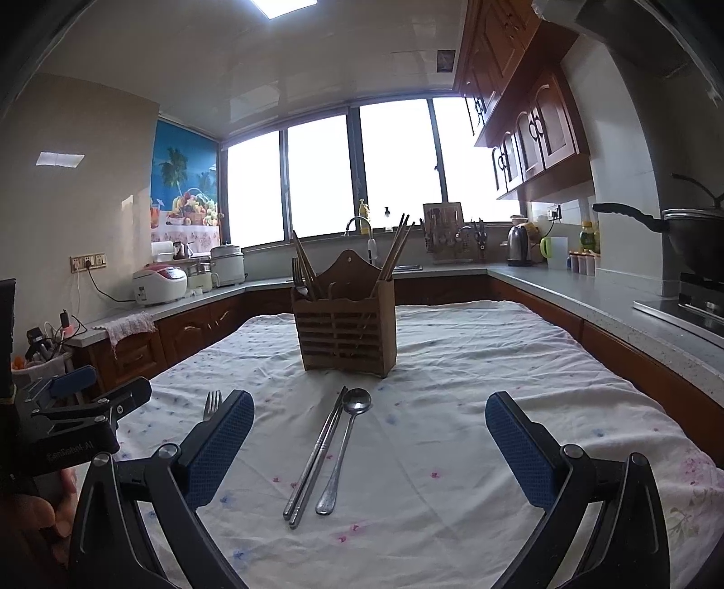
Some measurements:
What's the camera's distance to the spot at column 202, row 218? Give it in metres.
about 2.02 m
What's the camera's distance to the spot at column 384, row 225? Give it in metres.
about 2.02 m
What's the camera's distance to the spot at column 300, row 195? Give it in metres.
about 2.18 m
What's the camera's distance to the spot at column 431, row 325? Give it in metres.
about 0.61 m
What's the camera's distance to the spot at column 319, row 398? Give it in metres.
about 0.34 m
